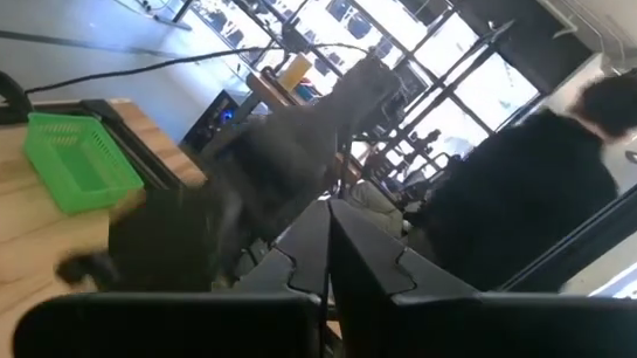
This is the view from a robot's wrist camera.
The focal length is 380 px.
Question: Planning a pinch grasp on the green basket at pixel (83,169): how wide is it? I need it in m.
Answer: 0.124

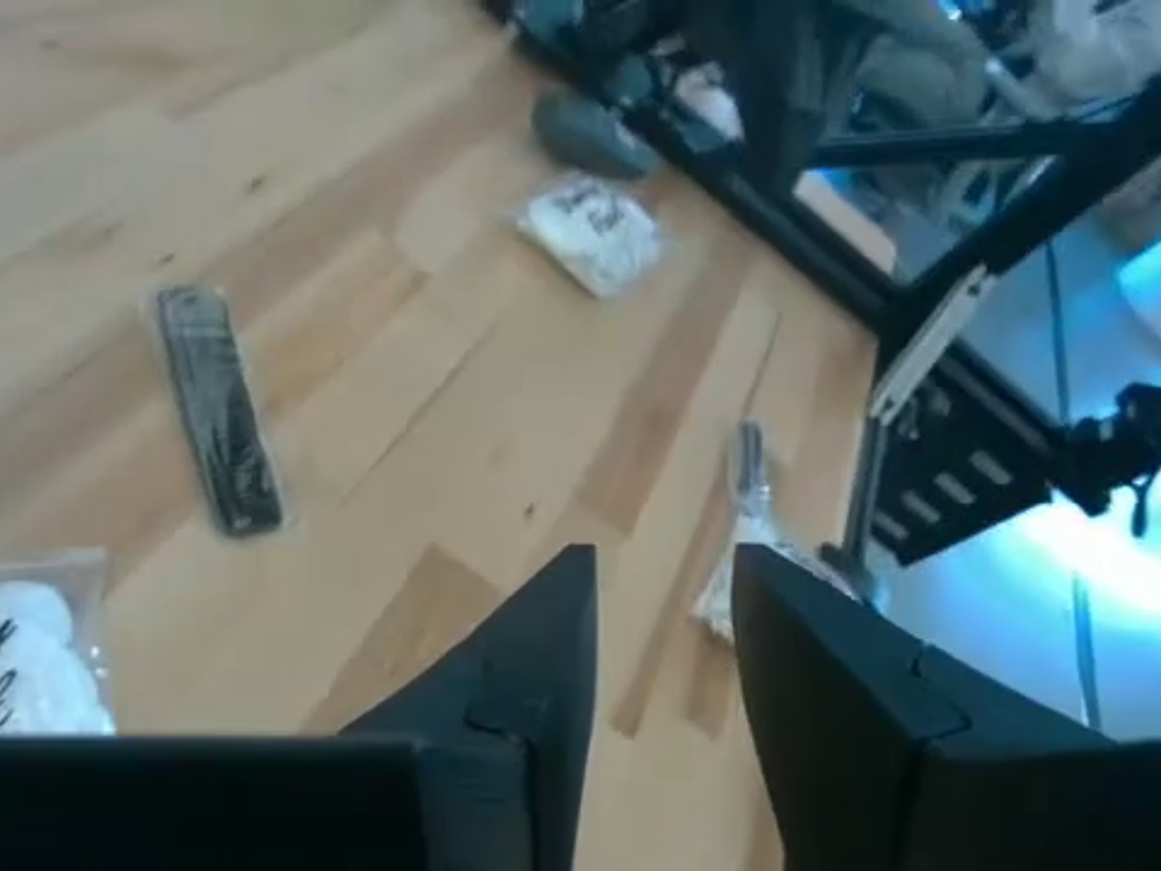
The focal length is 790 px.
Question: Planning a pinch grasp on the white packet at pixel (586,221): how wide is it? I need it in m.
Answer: 0.085

